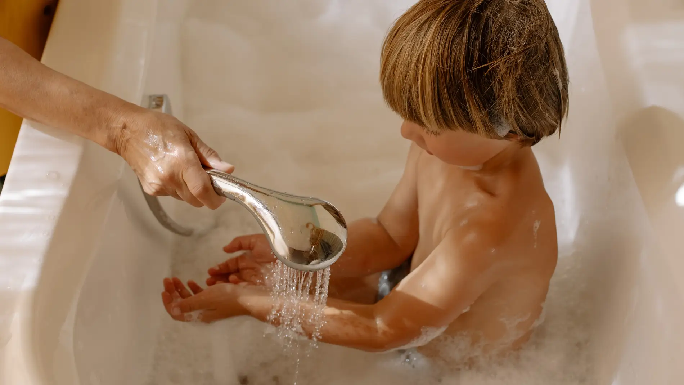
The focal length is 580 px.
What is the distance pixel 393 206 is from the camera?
990 mm

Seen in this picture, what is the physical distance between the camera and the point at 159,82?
1116 millimetres

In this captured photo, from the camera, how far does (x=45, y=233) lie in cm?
69

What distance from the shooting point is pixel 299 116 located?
1.41 meters

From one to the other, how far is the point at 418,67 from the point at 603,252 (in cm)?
45

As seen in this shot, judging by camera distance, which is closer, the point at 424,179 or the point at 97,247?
the point at 97,247

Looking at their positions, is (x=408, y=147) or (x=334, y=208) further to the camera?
(x=408, y=147)

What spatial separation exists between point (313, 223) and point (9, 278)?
0.35m

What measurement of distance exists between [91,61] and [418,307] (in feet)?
1.95

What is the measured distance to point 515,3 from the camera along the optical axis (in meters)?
0.66

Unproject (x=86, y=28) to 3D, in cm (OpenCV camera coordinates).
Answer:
(-39, -25, 88)

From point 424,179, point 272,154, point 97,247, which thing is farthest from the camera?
point 272,154

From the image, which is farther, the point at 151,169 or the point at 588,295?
the point at 588,295

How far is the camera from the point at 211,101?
1.37m

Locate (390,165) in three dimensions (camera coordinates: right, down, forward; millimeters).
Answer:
(111, -61, 1322)

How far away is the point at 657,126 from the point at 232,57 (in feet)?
3.26

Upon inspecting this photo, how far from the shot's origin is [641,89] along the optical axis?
0.83 m

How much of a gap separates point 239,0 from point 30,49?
66cm

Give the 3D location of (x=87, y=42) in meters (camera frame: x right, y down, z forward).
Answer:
(-0.38, -0.23, 0.87)

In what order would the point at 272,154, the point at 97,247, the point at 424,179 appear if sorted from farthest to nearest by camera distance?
the point at 272,154 > the point at 424,179 > the point at 97,247

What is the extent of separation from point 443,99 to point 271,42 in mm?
914

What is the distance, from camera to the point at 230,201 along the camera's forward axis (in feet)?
4.04

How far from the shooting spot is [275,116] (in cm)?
140
